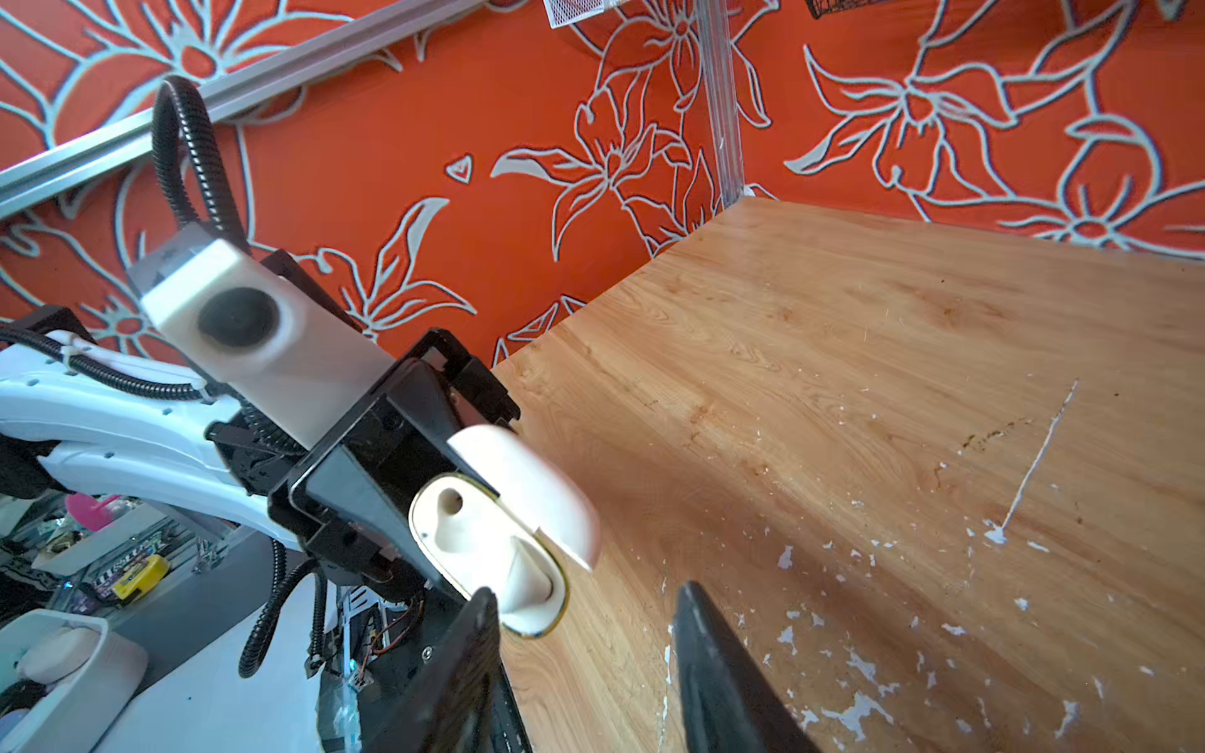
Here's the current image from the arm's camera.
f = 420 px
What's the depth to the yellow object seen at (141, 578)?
about 57 centimeters
